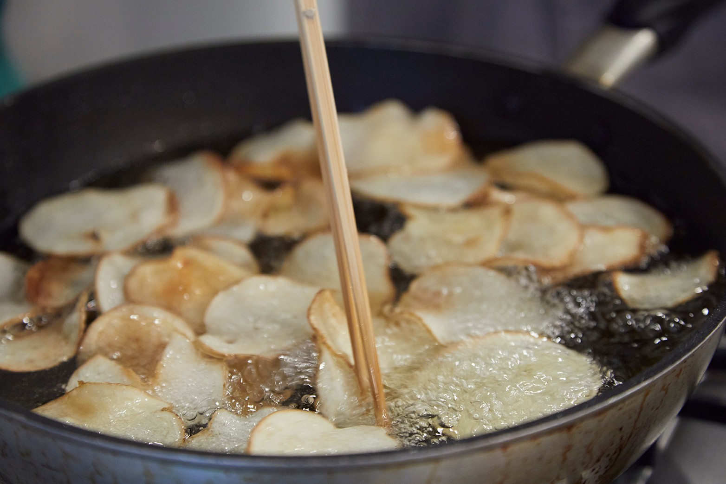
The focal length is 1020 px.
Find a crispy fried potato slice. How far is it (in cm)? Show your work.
Position in the image: (494, 382)
Edge pixels: (389, 398), (599, 369)
Apparent size = √((599 − 389)² + (398 − 369)²) = 212 px
Actual size ≈ 7.1 cm
Distance = focal length × actual size / apparent size = 1020 × 7.1 / 212 = 34.2 cm
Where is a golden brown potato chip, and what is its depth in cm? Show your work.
Position in the image: (99, 220)
Edge pixels: (20, 233), (174, 207)
Apparent size = √((174 − 20)² + (233 − 207)²) = 156 px
Actual size ≈ 6.7 cm
Distance = focal length × actual size / apparent size = 1020 × 6.7 / 156 = 43.8 cm
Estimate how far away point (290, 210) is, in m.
0.447
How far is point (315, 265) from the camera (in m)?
0.405
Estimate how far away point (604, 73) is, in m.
0.475
